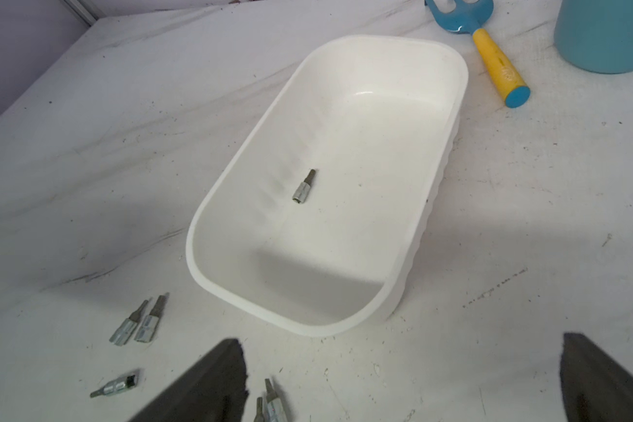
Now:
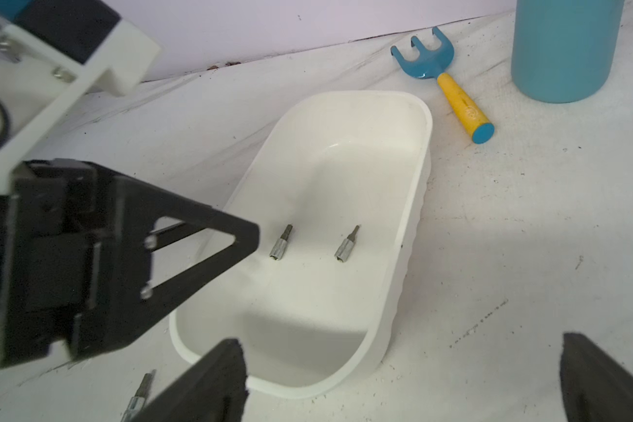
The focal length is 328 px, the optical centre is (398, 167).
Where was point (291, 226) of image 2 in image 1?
[314, 171]
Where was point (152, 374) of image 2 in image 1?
[166, 296]
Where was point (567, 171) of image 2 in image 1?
[603, 145]
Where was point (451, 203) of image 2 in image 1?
[476, 165]
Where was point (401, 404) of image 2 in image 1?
[410, 355]
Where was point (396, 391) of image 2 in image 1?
[406, 342]
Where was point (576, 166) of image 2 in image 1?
[614, 142]
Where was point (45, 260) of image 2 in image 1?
moved
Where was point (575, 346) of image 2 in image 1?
on the gripper
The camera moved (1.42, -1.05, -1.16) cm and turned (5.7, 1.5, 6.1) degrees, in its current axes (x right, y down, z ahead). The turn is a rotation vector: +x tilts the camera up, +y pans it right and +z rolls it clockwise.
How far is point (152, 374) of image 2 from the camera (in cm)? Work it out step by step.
Match in image 1: (166, 296)
Lens distortion: small, but non-square pixels can throw off triangulation
Depth ~ 28.0 cm
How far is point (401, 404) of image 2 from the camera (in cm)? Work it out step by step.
Match in image 1: (410, 355)
Lens distortion: small, but non-square pixels can throw off triangulation
Depth ~ 22.5 cm
